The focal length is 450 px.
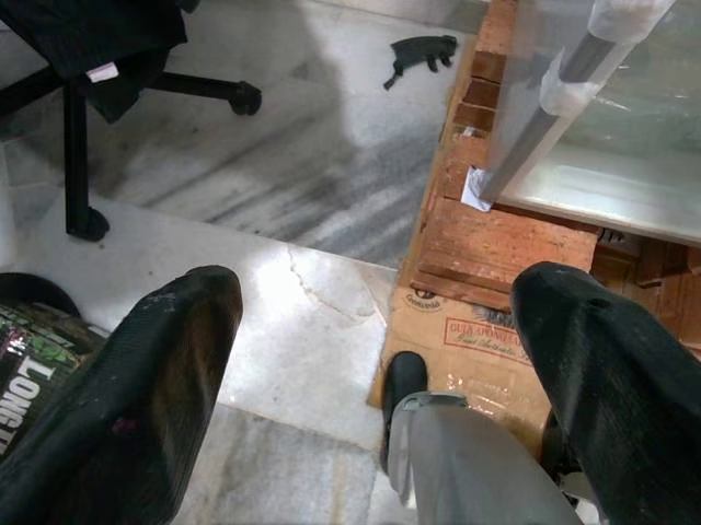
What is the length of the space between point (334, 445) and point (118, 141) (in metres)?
0.661

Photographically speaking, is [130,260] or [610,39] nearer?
[610,39]

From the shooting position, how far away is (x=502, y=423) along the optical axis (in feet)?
2.204

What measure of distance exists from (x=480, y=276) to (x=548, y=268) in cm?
45.7

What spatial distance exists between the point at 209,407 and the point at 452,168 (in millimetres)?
522

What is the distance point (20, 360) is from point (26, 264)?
268 mm

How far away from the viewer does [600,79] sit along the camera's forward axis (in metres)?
0.283

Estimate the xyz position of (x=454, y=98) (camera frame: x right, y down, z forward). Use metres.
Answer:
(0.181, -0.296, 0.783)

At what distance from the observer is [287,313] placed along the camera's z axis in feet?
2.401

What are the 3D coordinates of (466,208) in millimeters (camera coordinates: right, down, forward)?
(141, -71, 547)

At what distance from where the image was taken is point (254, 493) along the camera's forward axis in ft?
2.222

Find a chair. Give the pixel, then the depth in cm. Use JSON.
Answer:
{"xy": [76, 164], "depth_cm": 73.9}

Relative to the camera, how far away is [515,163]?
1.371 feet

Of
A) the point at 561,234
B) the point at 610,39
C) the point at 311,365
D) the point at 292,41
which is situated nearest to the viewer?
the point at 610,39

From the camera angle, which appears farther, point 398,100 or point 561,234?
point 398,100

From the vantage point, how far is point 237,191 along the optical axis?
78.3 cm

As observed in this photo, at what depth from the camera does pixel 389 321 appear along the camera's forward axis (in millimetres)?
718

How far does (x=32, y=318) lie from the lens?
0.636m
